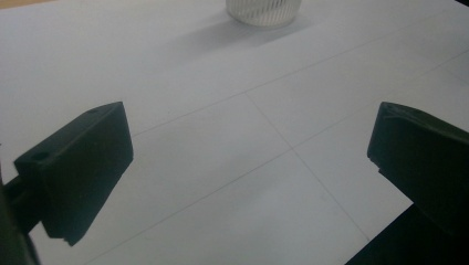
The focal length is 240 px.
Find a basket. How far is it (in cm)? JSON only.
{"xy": [264, 12], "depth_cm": 35.6}
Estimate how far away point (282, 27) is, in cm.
38.7
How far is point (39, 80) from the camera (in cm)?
27.3
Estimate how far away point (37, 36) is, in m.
0.32
